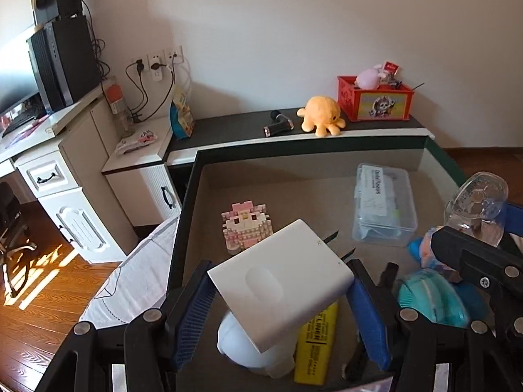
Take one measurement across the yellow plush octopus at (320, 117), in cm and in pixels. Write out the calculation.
True size ~ 17.6 cm
Edges: (301, 124), (341, 110)
Apparent size = sqrt((341 - 301)**2 + (124 - 110)**2) = 42 px
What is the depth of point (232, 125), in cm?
111.9
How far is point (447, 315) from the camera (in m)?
0.130
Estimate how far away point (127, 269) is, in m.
0.219
